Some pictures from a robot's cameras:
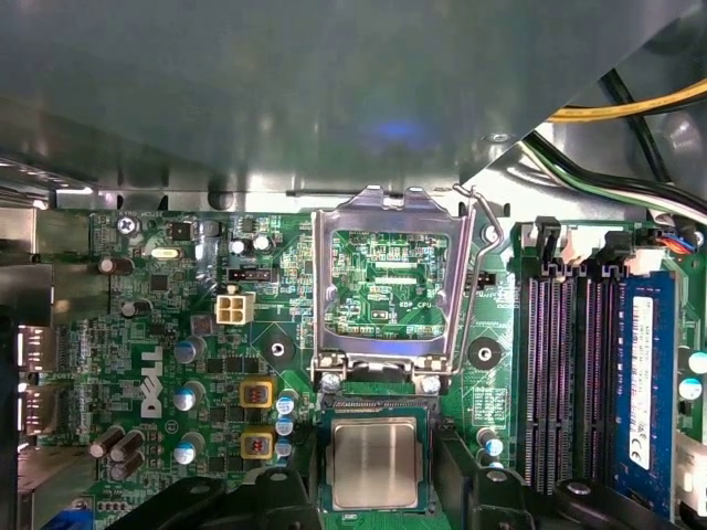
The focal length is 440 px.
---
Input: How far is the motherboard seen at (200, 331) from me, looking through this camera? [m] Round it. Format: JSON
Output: {"estimate_m": 0.16}
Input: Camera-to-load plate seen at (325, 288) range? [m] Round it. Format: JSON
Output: {"estimate_m": 0.15}
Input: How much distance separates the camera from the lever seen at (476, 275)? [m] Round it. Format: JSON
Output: {"estimate_m": 0.15}
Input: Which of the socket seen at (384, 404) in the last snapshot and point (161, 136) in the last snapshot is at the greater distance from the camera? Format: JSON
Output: {"estimate": "socket seen at (384, 404) in the last snapshot"}
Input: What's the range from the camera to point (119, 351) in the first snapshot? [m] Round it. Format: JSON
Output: {"estimate_m": 0.16}
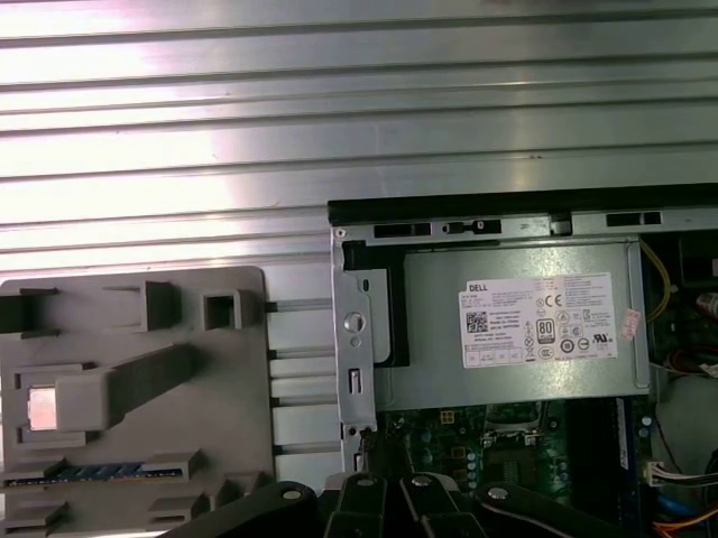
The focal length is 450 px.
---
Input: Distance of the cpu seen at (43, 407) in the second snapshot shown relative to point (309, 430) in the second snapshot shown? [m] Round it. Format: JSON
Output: {"estimate_m": 0.21}
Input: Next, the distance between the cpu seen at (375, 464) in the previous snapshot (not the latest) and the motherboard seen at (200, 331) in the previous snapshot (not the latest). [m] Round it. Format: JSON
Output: {"estimate_m": 0.08}
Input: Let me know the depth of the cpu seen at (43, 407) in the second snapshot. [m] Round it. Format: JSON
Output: {"estimate_m": 0.35}
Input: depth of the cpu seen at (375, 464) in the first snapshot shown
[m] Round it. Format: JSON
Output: {"estimate_m": 0.15}
